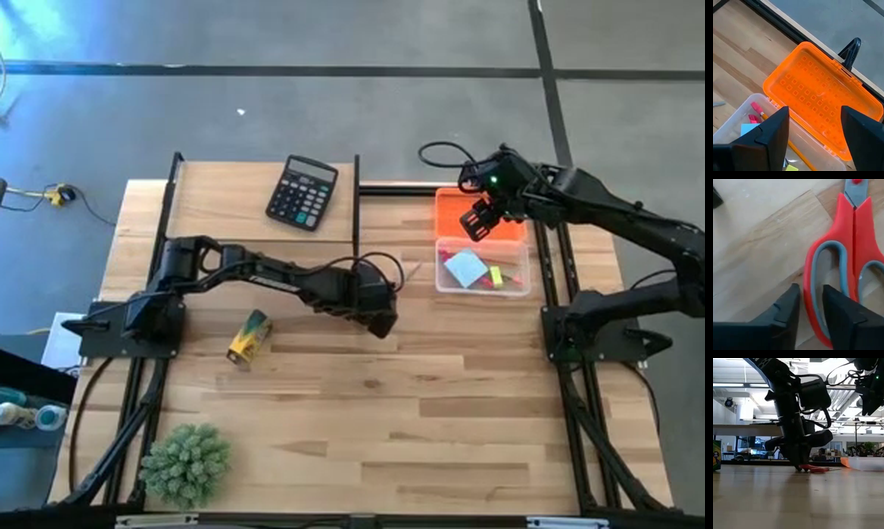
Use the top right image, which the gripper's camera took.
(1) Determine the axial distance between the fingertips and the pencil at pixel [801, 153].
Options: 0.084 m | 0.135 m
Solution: 0.135 m
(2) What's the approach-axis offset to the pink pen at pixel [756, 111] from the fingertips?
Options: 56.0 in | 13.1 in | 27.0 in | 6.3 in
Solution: 6.3 in
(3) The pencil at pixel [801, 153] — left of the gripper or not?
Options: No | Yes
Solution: Yes
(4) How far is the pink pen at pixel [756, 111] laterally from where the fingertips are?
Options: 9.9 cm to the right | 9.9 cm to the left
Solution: 9.9 cm to the left
